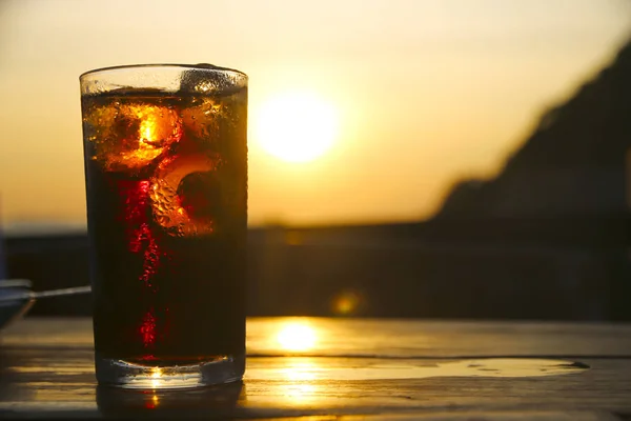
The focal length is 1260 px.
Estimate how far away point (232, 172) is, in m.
0.54
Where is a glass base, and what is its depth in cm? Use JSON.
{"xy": [169, 374], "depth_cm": 51.1}
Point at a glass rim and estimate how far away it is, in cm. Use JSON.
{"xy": [165, 65], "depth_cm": 53.0}
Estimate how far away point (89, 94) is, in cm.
55.0
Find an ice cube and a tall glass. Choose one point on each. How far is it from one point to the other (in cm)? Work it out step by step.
Ice cube: pixel (130, 134), depth ≈ 53.3 cm
Tall glass: pixel (165, 222), depth ≈ 51.9 cm
Gap across the image ≈ 4.1 cm
Depth gap = 53.3 - 51.9 = 1.4 cm
Distance = √(gap across the image² + depth gap²) = √(4.1² + 1.4²) = 4.3 cm
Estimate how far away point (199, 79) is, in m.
0.54
